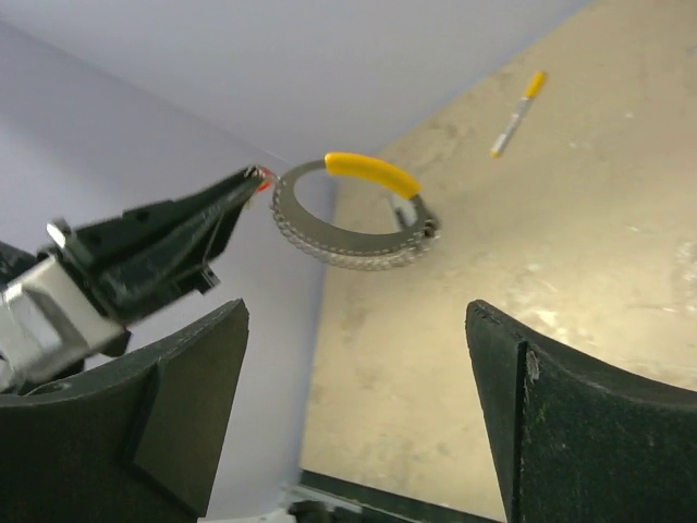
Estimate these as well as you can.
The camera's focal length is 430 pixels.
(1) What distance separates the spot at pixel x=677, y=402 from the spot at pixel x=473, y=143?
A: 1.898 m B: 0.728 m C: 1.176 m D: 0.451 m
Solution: B
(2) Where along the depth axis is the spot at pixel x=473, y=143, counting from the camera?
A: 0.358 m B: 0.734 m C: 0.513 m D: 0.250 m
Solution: B
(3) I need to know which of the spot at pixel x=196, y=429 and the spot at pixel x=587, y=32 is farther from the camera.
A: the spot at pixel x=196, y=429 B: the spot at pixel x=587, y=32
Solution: B
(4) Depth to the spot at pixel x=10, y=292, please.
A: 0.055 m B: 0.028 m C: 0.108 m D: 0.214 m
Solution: D
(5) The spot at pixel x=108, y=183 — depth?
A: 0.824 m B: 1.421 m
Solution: A
